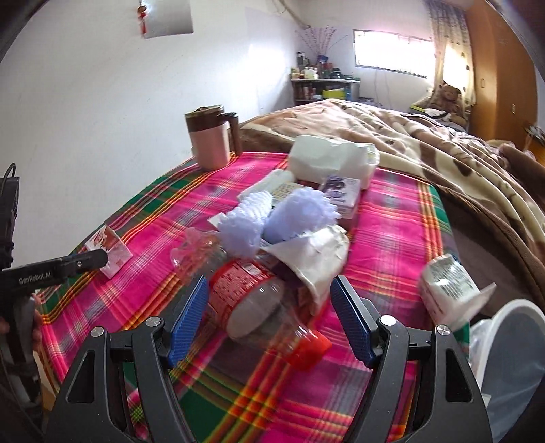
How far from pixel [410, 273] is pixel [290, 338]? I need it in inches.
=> Close to 6.0 in.
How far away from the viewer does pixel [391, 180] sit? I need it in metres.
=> It's 0.325 m away.
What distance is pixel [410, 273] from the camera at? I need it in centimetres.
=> 18.3 cm or so.
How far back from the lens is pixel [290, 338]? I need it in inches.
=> Roughly 4.8 in from the viewpoint.
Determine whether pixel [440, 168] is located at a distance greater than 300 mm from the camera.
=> Yes.
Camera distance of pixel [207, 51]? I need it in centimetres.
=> About 109.3 cm.
